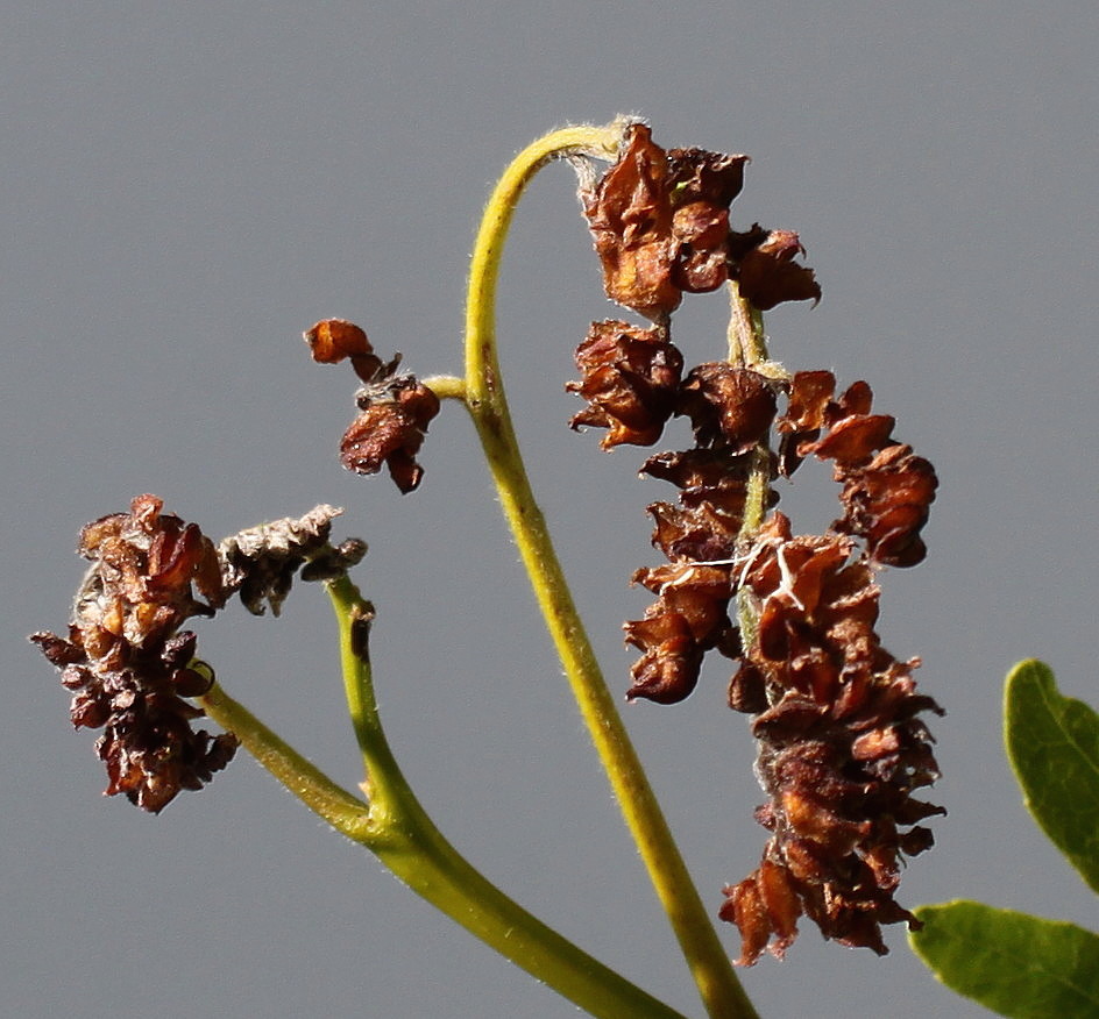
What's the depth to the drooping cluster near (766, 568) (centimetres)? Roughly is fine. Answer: 11
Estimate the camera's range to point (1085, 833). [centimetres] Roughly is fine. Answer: 13
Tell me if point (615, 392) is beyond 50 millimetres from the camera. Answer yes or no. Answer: yes
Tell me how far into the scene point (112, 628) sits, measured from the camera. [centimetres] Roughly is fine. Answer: 12
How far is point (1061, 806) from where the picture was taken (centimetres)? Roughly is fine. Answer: 13
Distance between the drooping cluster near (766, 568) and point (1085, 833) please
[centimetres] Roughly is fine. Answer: 3
